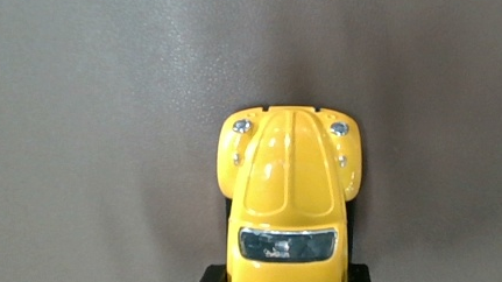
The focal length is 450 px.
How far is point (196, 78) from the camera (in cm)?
14.7
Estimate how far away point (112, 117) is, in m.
0.148
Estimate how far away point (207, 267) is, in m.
0.158
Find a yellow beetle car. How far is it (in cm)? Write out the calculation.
Position in the image: (289, 160)
Edges: (227, 248), (347, 248)
Apparent span = 347 - 227 = 120 px
Real span ≈ 3.7 cm
Distance = focal length · real span / apparent span = 450 · 3.7 / 120 = 13.9 cm
